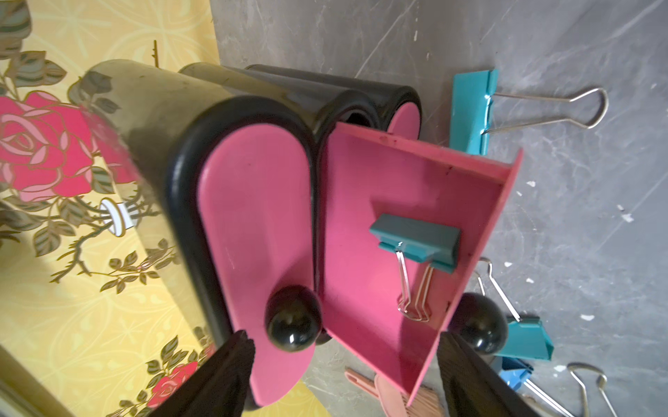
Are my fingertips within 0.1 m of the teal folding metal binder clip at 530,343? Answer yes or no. no
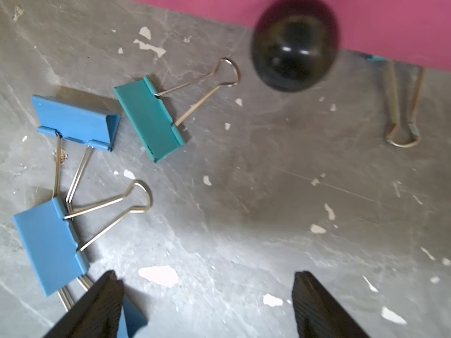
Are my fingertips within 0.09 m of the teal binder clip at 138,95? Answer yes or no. no
